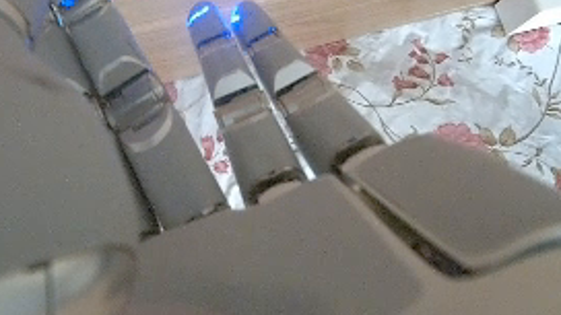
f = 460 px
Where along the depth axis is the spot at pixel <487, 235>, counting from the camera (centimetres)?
6.9 cm
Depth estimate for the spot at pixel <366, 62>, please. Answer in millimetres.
618 mm
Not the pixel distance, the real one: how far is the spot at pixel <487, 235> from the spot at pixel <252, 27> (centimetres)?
11.0 cm
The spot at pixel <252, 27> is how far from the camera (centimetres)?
16.0 cm
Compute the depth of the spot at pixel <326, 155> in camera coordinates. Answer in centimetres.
11.5 cm
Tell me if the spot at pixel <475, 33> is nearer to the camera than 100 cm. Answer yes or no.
yes
